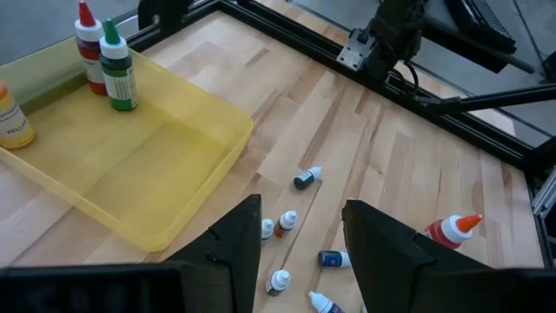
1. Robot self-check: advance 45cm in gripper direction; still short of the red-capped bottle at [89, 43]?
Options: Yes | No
No
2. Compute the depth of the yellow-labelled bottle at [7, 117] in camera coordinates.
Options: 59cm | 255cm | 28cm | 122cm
28cm
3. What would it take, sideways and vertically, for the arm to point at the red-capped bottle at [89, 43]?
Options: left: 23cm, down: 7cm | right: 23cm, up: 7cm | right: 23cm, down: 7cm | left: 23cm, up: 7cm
left: 23cm, up: 7cm
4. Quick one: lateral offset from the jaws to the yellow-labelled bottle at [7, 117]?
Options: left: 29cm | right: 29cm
left: 29cm
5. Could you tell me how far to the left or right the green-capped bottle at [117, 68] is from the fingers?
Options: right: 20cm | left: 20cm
left: 20cm
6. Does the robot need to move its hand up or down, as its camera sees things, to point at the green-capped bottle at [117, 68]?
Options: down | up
up
